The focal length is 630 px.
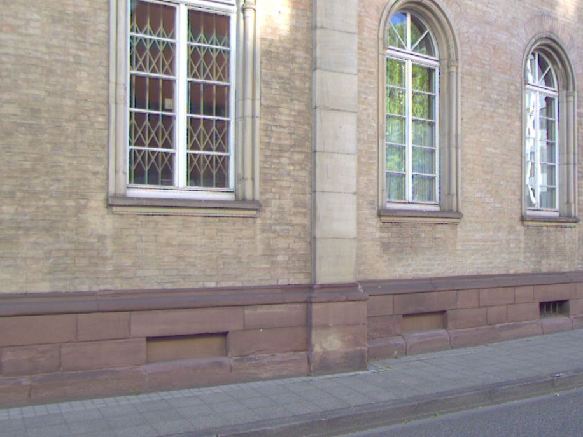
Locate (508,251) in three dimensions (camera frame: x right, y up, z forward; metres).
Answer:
(3.31, -0.49, 9.41)

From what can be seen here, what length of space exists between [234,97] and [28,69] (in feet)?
6.59

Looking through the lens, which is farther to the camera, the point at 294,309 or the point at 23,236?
the point at 294,309

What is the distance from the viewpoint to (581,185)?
10.6m

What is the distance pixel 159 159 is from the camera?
6713 millimetres

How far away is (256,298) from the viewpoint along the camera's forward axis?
658 centimetres

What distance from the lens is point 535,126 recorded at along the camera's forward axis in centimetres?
1063

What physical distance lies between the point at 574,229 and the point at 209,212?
22.8 feet

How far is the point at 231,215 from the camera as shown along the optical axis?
21.6 ft

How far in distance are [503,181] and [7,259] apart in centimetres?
685

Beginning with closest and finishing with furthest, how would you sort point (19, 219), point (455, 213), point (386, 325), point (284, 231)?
1. point (19, 219)
2. point (284, 231)
3. point (386, 325)
4. point (455, 213)

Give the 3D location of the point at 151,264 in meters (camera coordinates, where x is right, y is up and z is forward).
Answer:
(-1.37, -0.44, 6.18)

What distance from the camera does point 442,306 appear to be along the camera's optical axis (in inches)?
332

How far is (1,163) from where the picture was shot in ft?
18.4

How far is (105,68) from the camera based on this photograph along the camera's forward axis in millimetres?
6031

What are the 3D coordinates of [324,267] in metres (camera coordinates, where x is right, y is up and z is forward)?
(0.38, -0.52, 6.98)

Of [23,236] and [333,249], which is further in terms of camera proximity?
[333,249]

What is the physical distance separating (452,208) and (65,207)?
5.11 meters

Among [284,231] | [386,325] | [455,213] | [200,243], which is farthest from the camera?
[455,213]

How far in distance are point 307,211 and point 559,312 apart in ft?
17.8

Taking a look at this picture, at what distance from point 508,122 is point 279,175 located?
443 centimetres

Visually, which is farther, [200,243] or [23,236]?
[200,243]

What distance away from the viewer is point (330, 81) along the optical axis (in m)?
7.05
